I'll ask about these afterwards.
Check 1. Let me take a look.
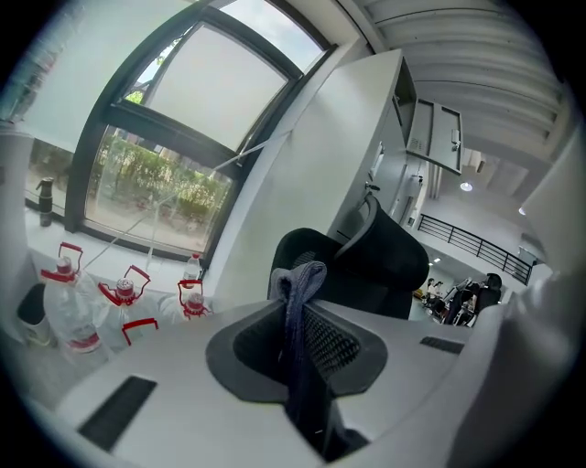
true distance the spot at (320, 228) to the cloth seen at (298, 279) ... 8.6 inches.
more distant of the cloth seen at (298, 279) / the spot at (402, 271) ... The spot at (402, 271).
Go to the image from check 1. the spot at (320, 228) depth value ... 12.1 inches.
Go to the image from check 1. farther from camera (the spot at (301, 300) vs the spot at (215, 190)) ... The spot at (215, 190).
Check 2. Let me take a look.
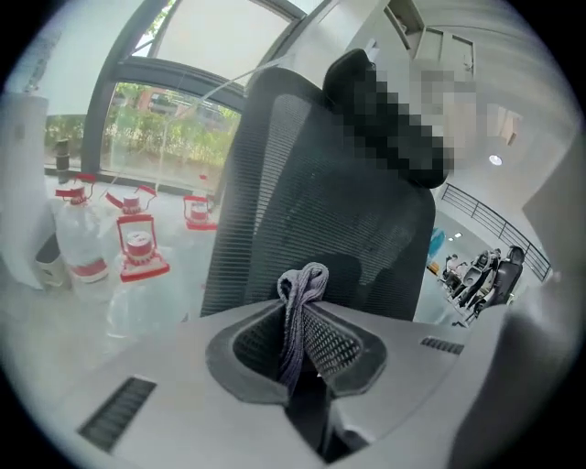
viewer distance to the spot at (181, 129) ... 23.0 inches.
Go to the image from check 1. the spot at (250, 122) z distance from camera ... 30.9 inches.
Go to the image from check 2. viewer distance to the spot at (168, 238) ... 16.0 inches.
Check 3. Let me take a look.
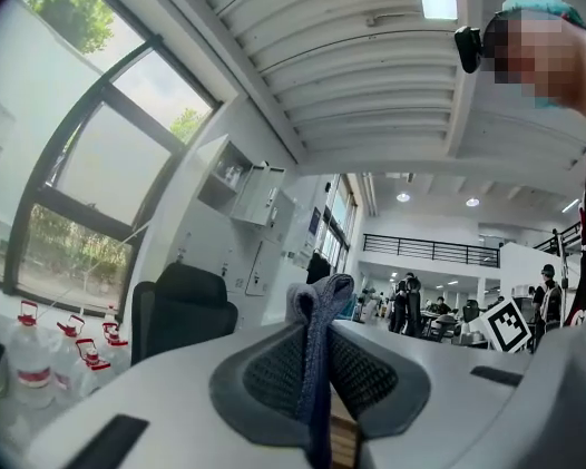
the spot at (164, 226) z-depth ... 37.5 inches.
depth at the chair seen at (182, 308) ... 29.6 inches.
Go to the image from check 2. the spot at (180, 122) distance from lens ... 22.0 inches.
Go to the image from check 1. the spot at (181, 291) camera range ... 18.1 inches.
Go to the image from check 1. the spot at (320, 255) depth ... 9.9 inches.
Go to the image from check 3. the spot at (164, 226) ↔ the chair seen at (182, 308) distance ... 20.7 inches.
